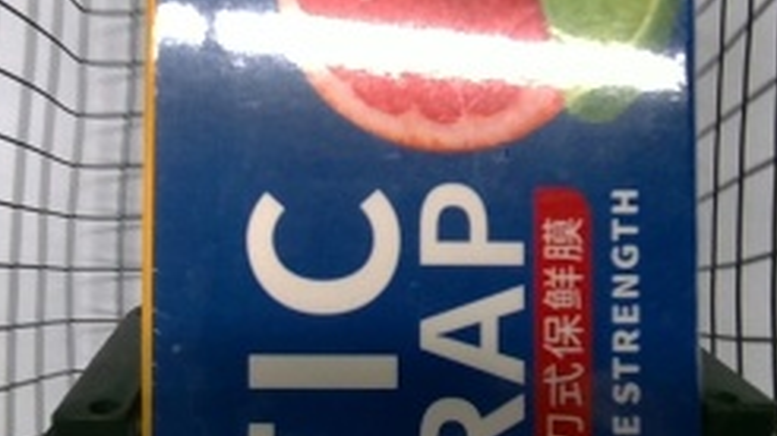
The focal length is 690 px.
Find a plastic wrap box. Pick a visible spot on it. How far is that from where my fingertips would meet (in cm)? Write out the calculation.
Where the fingertips would meet: at (378, 330), depth ≈ 11.2 cm
Plastic wrap box: at (421, 387), depth ≈ 5.7 cm
Ahead = object depth − fingertip depth = 5.7 − 11.2 = -5.5 cm
Right of the fingertips ≈ -0.1 cm
Down from the fingertips ≈ 0.1 cm
Straight-line distance = √(ahead² + right² + down²) = √((-5.5)² + (-0.1)² + 0.1²) = 5.5 cm
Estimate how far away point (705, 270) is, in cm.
14.3
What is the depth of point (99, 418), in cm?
6.5
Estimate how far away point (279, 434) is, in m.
0.057
